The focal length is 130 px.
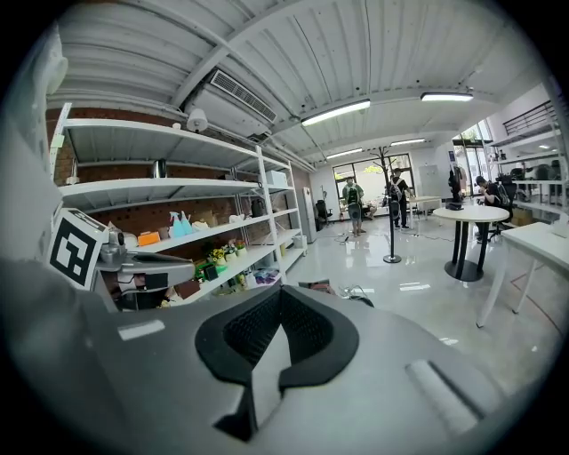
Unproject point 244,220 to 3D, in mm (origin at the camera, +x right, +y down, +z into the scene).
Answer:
(-406, -30, 1351)

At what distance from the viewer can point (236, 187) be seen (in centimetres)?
142.9

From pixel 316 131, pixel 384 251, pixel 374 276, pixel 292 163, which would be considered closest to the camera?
pixel 374 276

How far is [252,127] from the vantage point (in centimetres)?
198.1

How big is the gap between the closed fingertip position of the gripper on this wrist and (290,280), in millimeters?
1979

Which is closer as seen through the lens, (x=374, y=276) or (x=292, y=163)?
(x=374, y=276)

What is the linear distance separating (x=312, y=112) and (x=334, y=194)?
155.45 inches

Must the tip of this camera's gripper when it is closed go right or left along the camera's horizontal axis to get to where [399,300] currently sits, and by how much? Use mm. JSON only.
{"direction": "right", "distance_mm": 1162}

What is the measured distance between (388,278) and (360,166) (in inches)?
198.55

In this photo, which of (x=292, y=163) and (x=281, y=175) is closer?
(x=281, y=175)

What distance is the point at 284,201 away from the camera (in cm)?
362.9

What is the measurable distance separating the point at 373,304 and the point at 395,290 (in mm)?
348

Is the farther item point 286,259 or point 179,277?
point 286,259

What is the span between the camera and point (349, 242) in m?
3.038

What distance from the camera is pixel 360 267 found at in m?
1.812

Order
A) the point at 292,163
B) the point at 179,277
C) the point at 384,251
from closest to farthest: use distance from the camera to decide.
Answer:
the point at 179,277
the point at 384,251
the point at 292,163

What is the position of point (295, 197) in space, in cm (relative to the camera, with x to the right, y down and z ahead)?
(24.3, -51.9, 262.9)

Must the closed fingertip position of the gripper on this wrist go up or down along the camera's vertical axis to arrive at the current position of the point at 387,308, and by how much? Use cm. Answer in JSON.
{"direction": "down", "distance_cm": 74.7}

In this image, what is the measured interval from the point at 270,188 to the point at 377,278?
194.6cm

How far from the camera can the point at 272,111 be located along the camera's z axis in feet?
5.971

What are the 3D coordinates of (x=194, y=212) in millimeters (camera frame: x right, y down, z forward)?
(-1116, -137, 1501)

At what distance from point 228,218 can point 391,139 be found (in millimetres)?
5316

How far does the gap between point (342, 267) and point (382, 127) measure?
13.011 feet

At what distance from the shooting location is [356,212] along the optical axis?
3.198 metres

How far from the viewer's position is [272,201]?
2.954 m

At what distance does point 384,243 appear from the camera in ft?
8.046

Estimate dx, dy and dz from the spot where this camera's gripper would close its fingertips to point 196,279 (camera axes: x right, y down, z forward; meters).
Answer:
(-0.728, 0.417, 0.860)
